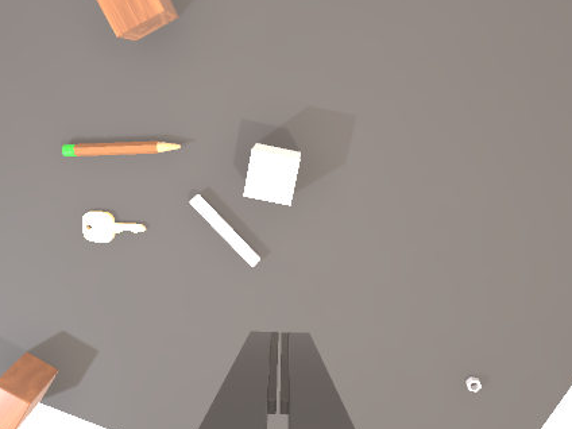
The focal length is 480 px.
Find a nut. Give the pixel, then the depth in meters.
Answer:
(472,387), 0.378 meters

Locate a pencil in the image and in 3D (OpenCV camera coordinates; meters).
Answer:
[118, 149], at (-0.117, -0.045, 0.330)

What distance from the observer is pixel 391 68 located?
31.6 cm

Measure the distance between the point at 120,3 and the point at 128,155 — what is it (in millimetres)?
103

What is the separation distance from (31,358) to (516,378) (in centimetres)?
38.6

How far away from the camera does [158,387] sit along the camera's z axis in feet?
1.29

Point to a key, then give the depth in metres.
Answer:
[105, 227], 0.352 metres

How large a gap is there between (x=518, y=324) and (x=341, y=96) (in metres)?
0.22

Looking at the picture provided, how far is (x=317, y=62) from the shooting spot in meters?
0.32

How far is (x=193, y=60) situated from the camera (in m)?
0.32

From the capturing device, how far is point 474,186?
33.6 cm

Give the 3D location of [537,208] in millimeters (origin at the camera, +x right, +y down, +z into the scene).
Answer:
(179, -4, 338)

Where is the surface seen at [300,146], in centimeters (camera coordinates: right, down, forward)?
(1.0, -4.8, 33.3)

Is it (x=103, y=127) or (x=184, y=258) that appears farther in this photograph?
(x=184, y=258)

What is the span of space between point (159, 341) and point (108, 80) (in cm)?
20.2

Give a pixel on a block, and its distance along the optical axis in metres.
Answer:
(16, 393), 0.352 metres

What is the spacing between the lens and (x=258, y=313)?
1.215 feet

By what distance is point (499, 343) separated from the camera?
0.37 meters

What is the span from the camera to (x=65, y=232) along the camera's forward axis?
0.36 metres

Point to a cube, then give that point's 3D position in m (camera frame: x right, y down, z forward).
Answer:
(271,174), at (-0.009, -0.026, 0.307)
